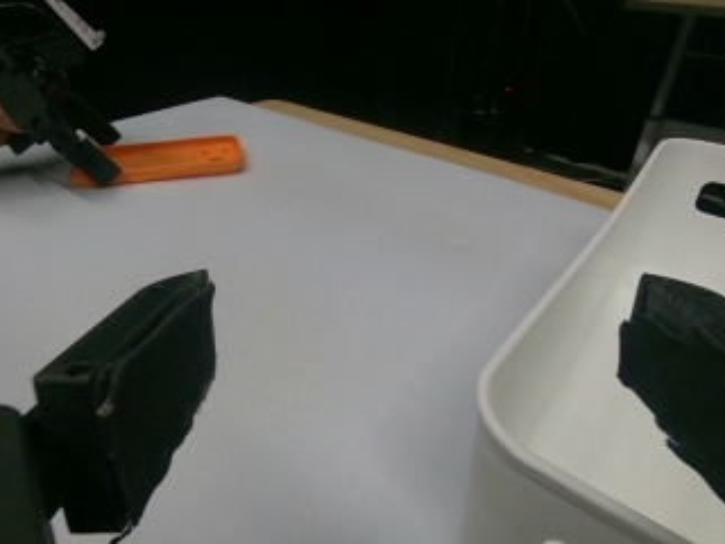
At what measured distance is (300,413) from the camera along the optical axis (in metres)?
0.234

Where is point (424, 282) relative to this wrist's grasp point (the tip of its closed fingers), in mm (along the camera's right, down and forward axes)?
(31, 1, 214)

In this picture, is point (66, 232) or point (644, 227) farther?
point (66, 232)

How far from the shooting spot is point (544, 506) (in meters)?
0.106

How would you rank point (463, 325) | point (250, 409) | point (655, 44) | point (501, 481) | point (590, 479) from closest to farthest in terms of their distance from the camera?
point (501, 481), point (590, 479), point (250, 409), point (463, 325), point (655, 44)

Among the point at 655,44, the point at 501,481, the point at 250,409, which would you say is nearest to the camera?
the point at 501,481

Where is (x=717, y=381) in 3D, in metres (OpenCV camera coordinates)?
(0.051, 0.016, 0.070)

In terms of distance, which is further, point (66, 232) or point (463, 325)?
point (66, 232)

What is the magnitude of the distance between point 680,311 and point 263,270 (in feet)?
0.920

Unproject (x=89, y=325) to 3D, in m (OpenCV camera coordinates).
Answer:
(-0.157, 0.031, 0.283)

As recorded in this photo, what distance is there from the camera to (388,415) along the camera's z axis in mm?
233

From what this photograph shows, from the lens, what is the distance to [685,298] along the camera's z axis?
0.079 metres

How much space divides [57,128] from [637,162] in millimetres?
1636

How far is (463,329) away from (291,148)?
12.69 inches

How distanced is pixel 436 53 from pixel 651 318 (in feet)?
5.248

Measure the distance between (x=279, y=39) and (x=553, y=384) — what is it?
56.16 inches

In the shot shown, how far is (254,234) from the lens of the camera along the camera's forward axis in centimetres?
37.2

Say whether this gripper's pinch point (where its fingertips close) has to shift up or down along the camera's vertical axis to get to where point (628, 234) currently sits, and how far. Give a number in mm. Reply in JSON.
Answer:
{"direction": "up", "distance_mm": 26}

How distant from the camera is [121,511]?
67 mm

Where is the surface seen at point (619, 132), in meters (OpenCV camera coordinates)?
(0.947, -0.513, 1.793)

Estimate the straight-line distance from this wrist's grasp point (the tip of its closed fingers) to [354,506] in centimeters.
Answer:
12.1

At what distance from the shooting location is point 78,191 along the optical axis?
1.407 ft

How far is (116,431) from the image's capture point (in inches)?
2.53

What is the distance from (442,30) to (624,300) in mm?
1396

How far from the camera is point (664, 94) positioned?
1.438 metres

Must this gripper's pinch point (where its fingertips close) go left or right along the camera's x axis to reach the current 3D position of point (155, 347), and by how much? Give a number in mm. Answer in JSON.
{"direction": "left", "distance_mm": 41}

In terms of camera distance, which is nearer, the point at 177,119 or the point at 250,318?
the point at 250,318
